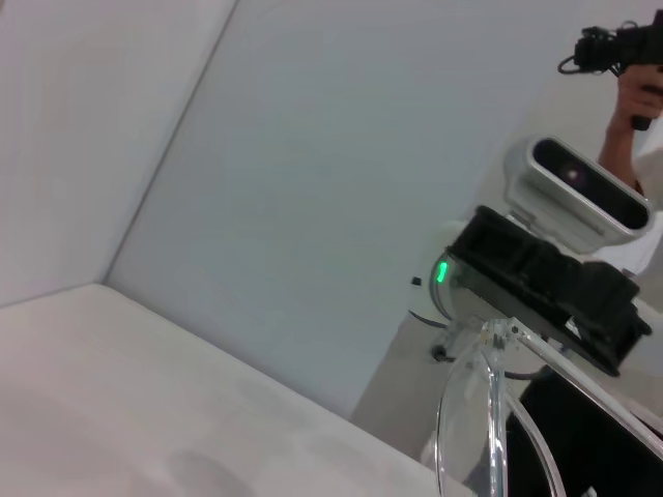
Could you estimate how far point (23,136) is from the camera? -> 54.9 cm.
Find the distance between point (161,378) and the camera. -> 70.1 cm.
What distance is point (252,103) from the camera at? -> 80.5 cm.
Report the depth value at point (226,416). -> 69.3 cm.
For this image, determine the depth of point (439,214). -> 80.1 cm.
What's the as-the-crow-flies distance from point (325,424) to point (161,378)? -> 22.0 cm.
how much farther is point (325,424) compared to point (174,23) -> 11.9 cm.
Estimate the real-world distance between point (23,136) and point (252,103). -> 31.8 cm.
